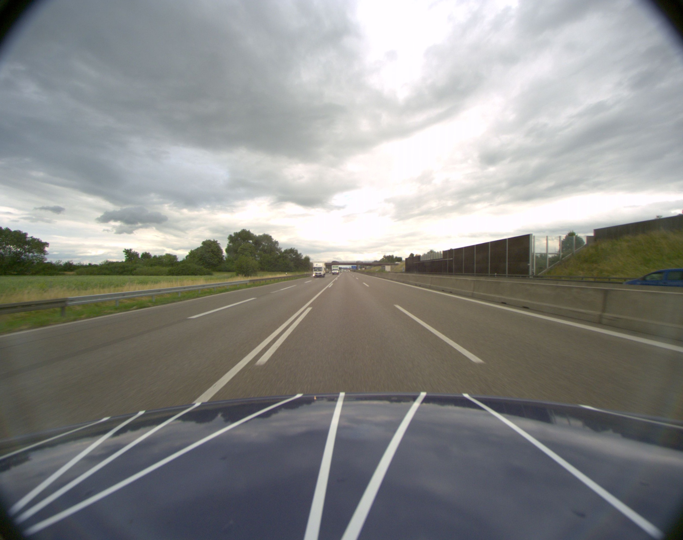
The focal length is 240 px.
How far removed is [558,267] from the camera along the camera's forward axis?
118ft

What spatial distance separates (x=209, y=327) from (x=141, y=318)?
3787mm

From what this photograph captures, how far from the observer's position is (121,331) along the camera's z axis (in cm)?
720

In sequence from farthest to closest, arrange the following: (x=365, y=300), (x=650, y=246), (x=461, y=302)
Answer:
(x=650, y=246)
(x=365, y=300)
(x=461, y=302)

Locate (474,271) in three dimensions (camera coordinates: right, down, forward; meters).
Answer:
(27.90, -0.26, 50.74)

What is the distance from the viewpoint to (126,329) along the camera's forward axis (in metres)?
7.34

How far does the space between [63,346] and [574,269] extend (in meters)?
47.2

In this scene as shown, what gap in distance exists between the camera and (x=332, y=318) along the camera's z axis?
8.32 metres

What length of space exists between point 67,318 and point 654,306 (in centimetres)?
1730

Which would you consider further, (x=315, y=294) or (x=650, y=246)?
(x=650, y=246)

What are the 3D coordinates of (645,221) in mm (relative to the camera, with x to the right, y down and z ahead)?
(38789, -6507, 30730)

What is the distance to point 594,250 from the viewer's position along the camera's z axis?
33956 mm

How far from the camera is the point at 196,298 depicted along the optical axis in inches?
586

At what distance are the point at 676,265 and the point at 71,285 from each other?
6807cm

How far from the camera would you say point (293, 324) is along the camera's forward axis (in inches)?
294

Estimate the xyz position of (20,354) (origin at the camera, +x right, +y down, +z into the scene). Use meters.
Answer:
(-7.03, 1.78, 5.23)

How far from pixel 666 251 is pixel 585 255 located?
8.93 meters

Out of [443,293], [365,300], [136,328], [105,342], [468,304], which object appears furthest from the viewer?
[443,293]

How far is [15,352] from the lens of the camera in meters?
5.45

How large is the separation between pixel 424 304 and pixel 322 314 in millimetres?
4840

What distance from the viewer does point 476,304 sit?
10.3 m

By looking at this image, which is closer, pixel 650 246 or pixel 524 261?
pixel 650 246

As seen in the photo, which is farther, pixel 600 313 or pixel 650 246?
pixel 650 246
